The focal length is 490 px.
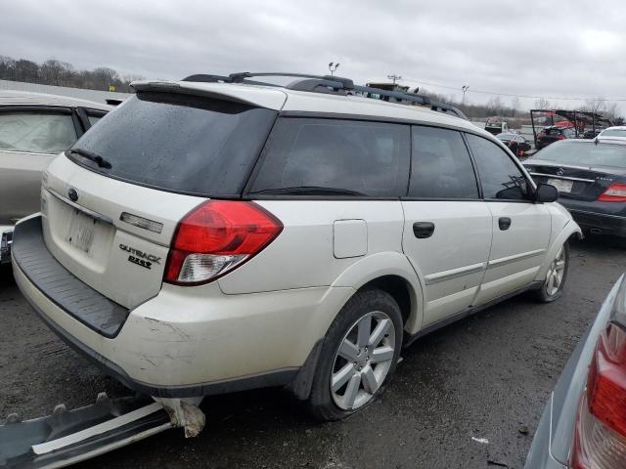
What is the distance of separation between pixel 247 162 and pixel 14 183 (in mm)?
2779

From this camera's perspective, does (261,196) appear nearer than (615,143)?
Yes

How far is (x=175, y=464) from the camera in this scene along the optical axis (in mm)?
2268

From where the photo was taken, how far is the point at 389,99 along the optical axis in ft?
11.2

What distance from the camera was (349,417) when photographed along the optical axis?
107 inches

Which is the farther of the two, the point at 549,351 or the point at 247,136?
the point at 549,351

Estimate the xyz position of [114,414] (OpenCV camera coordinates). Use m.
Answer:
(-0.93, 0.84, 2.29)

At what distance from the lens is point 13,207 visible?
392 centimetres

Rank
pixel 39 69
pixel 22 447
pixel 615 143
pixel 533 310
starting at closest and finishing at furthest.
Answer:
1. pixel 22 447
2. pixel 533 310
3. pixel 615 143
4. pixel 39 69

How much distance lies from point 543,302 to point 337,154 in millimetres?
3297

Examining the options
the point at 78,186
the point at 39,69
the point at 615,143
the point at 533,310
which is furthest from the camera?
the point at 39,69

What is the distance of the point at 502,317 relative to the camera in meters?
4.42

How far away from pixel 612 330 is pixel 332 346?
1321mm

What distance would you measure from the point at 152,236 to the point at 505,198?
8.90 feet

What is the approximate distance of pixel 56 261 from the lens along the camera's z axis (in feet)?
8.61

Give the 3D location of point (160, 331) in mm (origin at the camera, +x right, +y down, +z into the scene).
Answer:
(-596, 381, 1918)

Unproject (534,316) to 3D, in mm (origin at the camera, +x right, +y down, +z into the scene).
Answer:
(2032, 749, 4492)

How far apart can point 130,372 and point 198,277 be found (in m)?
0.48

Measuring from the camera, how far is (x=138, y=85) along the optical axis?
2703 mm

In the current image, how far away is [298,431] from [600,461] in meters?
1.63

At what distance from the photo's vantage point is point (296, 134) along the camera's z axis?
7.63 ft

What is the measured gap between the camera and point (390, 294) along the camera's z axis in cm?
294

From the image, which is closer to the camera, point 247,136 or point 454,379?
point 247,136
